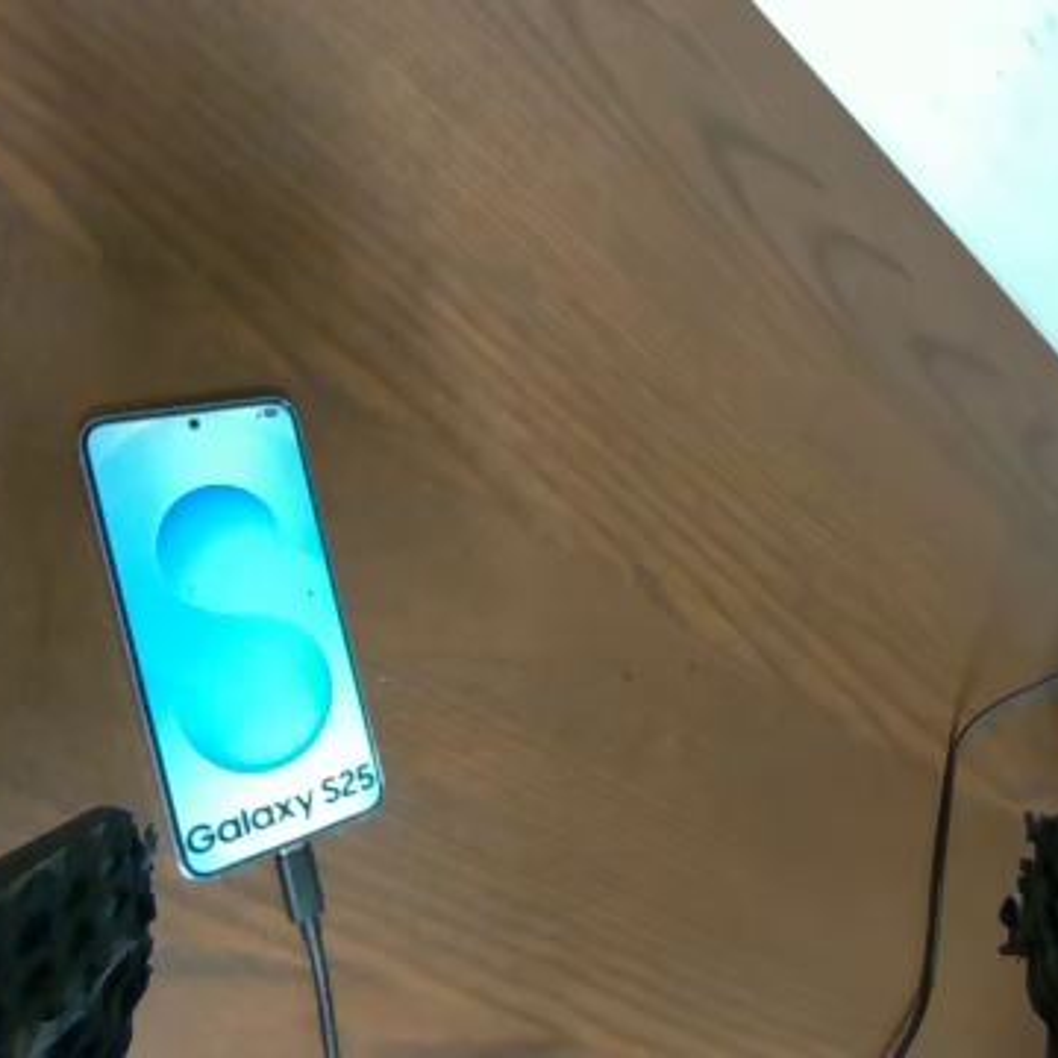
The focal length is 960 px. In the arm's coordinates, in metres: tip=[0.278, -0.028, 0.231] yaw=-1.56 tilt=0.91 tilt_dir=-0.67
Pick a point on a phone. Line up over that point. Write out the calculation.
Phone: pixel (198, 471)
Spot straight below the gripper: (60, 769)
Error right in the image ≈ 0.028 m
Error up in the image ≈ 0.093 m
Image right, in the arm's axes = (cos(yaw), sin(yaw)) = (cos(-1.56), sin(-1.56)) = (0.011, -1.000)
Image up, in the arm's axes = (-sin(yaw), cos(yaw)) = (1.000, 0.011)
Move = error right × image right + error up × image up = 0.028 × (0.011, -1.000) + 0.093 × (1.000, 0.011) = (0.093, -0.027) m
Goal = tip + move = (0.278, -0.028) + (0.093, -0.027) = (0.371, -0.055) m
Distance to move = √(0.093² + (-0.027)²) = 0.097 m
Lined up already (within 0.02 m)? 0.097 ≥ 0.02, so no
